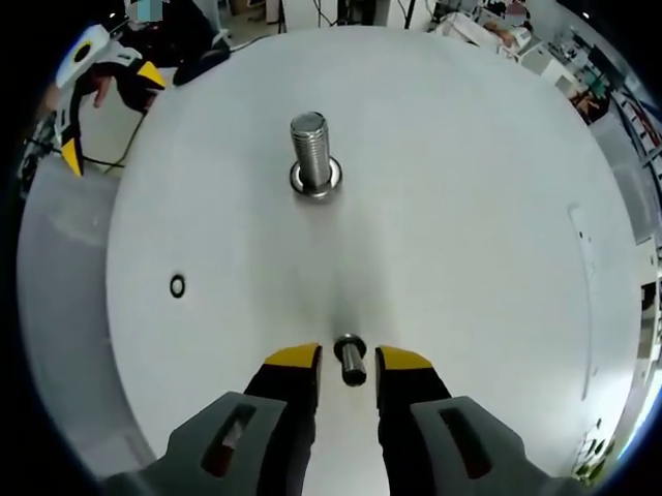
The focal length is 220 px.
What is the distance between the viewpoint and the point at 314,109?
0.180 meters

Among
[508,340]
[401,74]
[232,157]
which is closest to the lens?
[508,340]

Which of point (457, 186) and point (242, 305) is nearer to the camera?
point (242, 305)

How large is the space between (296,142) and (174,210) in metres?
0.140

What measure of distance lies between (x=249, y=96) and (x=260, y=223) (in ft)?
0.550

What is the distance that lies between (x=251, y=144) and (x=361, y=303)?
16.4 cm

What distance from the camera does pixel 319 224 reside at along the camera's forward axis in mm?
153

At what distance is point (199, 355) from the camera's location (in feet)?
0.427

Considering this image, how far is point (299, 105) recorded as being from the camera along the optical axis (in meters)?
0.182

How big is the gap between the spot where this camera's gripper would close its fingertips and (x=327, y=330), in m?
0.020

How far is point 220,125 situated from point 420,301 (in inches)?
9.79

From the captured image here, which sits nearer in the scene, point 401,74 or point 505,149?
point 505,149

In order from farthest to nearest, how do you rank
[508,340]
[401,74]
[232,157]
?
[401,74] → [232,157] → [508,340]

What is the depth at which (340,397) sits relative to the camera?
0.126 meters

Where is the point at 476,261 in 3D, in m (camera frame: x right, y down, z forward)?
(0.106, 0.007, 0.146)

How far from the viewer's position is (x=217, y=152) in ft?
0.559

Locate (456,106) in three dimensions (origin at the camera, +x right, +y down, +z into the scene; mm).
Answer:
(138, -171, 188)

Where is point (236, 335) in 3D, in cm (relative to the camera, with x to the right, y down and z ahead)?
(-7.2, 5.7, 13.5)

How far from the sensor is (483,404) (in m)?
0.119

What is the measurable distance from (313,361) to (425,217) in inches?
4.92

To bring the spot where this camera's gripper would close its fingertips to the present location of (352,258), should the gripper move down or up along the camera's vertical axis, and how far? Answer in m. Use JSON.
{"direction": "up", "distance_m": 0.058}

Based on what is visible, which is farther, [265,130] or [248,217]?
[265,130]

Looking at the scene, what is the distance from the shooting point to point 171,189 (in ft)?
0.533

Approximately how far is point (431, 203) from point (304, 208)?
0.097 m

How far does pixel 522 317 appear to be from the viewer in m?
0.135

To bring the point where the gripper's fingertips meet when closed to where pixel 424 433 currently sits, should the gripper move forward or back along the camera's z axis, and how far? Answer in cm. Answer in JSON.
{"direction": "back", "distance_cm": 8.3}

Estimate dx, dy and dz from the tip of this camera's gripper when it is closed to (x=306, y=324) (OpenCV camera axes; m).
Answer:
(-0.025, -0.015, 0.012)
